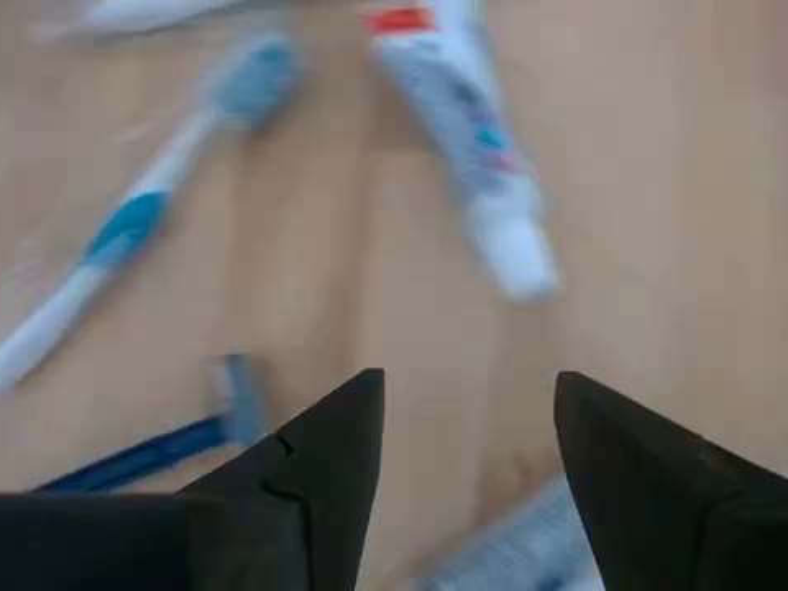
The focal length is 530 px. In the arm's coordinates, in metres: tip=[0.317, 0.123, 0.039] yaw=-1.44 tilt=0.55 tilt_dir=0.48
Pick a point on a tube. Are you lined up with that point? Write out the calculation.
Tube: at (468, 132)
Going straight down, the gripper lands at: (501, 384)
Gap right in the image ≈ -0.006 m
Gap up in the image ≈ 0.069 m
Image right, in the arm's axes = (cos(yaw), sin(yaw)) = (cos(-1.44), sin(-1.44)) = (0.130, -0.991)
Image up, in the arm's axes = (-sin(yaw), cos(yaw)) = (0.991, 0.130)
Move = gap right · image right + gap up · image up = -0.006 · (0.130, -0.991) + 0.069 · (0.991, 0.130) = (0.068, 0.015) m
New position = tip + move = (0.317, 0.123) + (0.068, 0.015) = (0.385, 0.138) m
Length of the move = √(0.068² + 0.015²) = 0.070 m
Lined up (within 0.02 m)? 0.070 ≥ 0.02, so no
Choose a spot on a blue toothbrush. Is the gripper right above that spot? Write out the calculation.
Blue toothbrush: at (125, 247)
Going straight down, the gripper lands at: (501, 384)
Gap right in the image ≈ -0.127 m
Gap up in the image ≈ 0.046 m
Image right, in the arm's axes = (cos(yaw), sin(yaw)) = (cos(-1.44), sin(-1.44)) = (0.130, -0.991)
Image up, in the arm's axes = (-sin(yaw), cos(yaw)) = (0.991, 0.130)
Move = gap right · image right + gap up · image up = -0.127 · (0.130, -0.991) + 0.046 · (0.991, 0.130) = (0.029, 0.132) m
New position = tip + move = (0.317, 0.123) + (0.029, 0.132) = (0.346, 0.255) m
Length of the move = √(0.029² + 0.132²) = 0.135 m
Lined up (within 0.02 m)? 0.135 ≥ 0.02, so no
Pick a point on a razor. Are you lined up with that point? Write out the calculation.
Razor: at (158, 444)
Going straight down, the gripper lands at: (501, 384)
Gap right in the image ≈ -0.108 m
Gap up in the image ≈ -0.019 m
Image right, in the arm's axes = (cos(yaw), sin(yaw)) = (cos(-1.44), sin(-1.44)) = (0.130, -0.991)
Image up, in the arm's axes = (-sin(yaw), cos(yaw)) = (0.991, 0.130)
Move = gap right · image right + gap up · image up = -0.108 · (0.130, -0.991) + (-0.019) · (0.991, 0.130) = (-0.033, 0.105) m
New position = tip + move = (0.317, 0.123) + (-0.033, 0.105) = (0.284, 0.228) m
Length of the move = √((-0.033)² + 0.105²) = 0.110 m
Lined up (within 0.02 m)? 0.110 ≥ 0.02, so no
